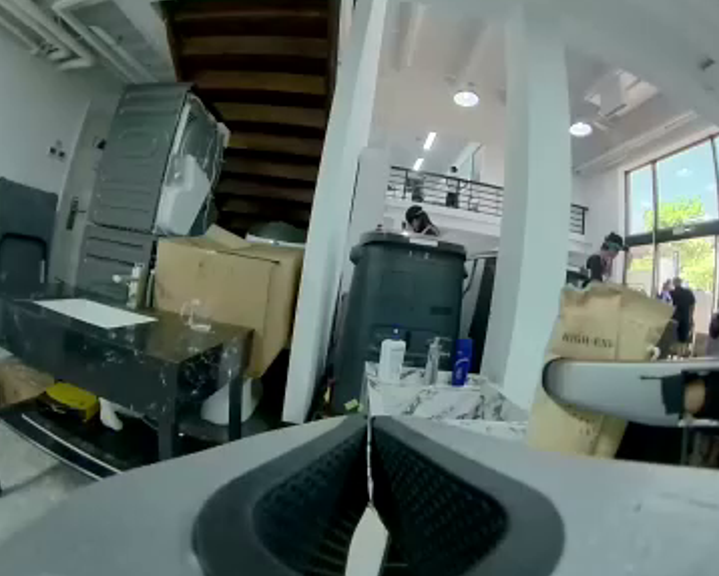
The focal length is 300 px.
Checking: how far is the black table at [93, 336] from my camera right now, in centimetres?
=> Maybe 61 centimetres.
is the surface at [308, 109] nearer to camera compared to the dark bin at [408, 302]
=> no
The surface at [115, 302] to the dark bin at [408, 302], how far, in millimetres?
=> Roughly 1255 millimetres in a straight line.
